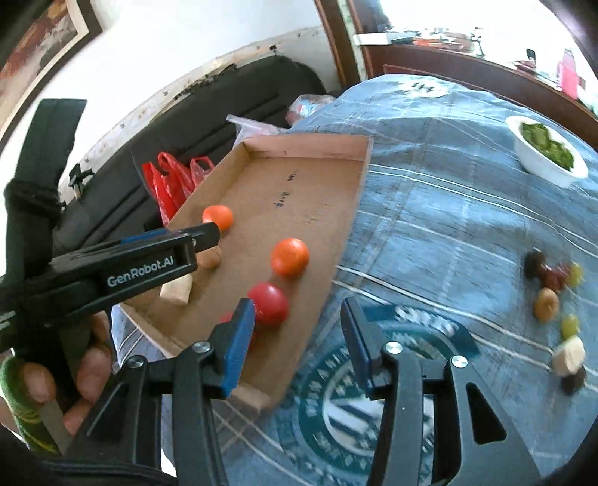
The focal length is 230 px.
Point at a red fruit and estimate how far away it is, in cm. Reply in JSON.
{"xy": [271, 304], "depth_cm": 16.7}
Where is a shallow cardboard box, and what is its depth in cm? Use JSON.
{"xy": [283, 186], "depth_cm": 28.7}
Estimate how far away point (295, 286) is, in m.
0.199
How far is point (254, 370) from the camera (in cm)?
16.3
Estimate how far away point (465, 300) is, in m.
0.144
